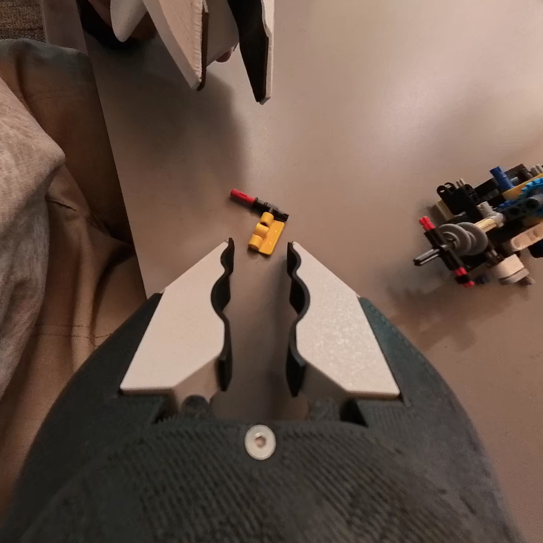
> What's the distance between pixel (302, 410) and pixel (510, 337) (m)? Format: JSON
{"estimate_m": 0.149}
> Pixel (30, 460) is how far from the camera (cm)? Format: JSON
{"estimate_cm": 4.9}
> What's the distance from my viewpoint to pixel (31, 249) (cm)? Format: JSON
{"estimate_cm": 12.7}
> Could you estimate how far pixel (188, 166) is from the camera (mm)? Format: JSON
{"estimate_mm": 166}
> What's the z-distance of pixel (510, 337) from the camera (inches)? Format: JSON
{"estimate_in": 7.0}
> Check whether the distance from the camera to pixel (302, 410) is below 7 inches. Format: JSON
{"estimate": true}
